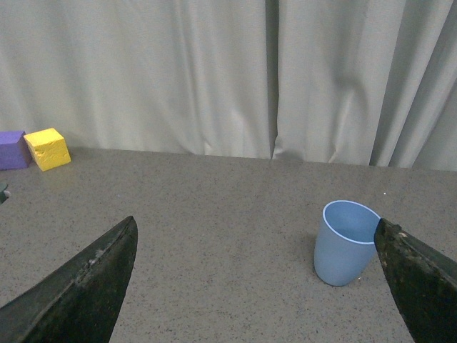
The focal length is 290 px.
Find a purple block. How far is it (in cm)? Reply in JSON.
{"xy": [13, 148], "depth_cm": 57.5}
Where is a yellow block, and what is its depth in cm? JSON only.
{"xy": [48, 148], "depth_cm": 58.7}
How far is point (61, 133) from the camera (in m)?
0.66
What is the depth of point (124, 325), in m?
0.34
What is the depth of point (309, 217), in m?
0.52
